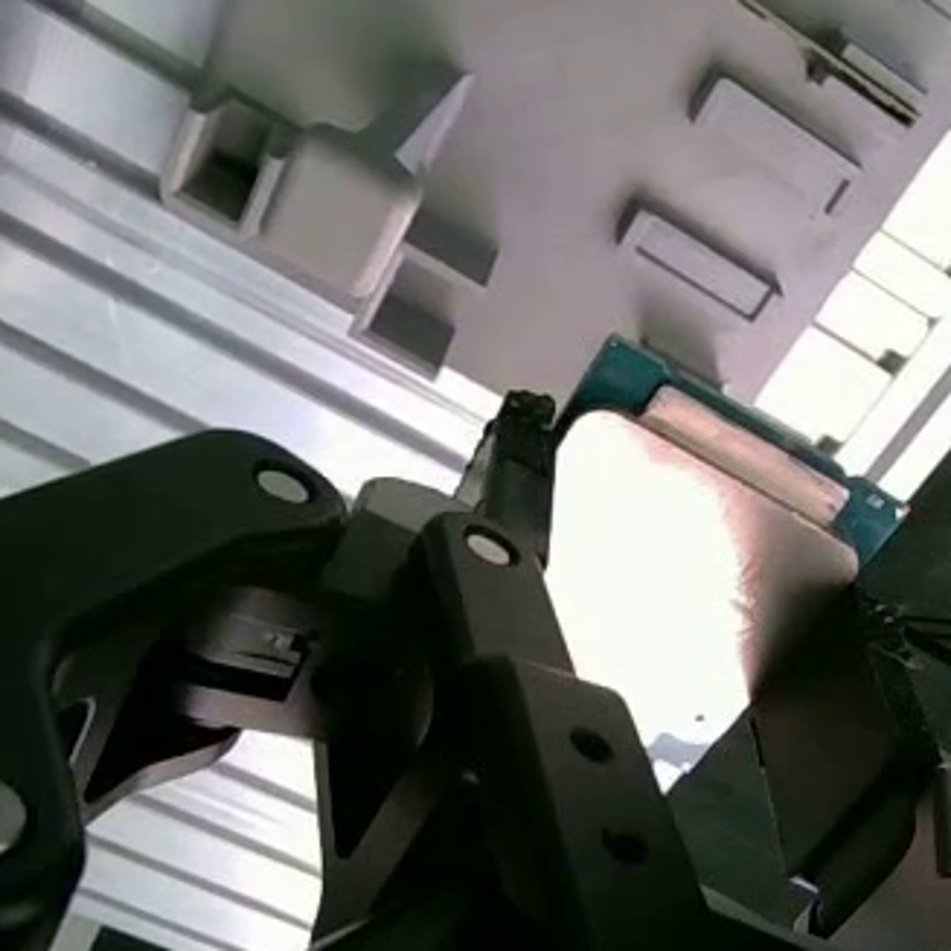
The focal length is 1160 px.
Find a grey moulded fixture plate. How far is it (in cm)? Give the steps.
Location: (586, 143)
Endpoints: (164, 168), (917, 168)
Size in pixels = 917 - 164 = 753 px
Real size ~ 23.9 cm
Depth = focal length * real size / size in pixels = 1160 * 23.9 / 753 = 36.8 cm
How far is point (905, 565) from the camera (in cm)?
141.3
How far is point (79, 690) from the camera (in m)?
0.084
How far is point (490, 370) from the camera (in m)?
0.426
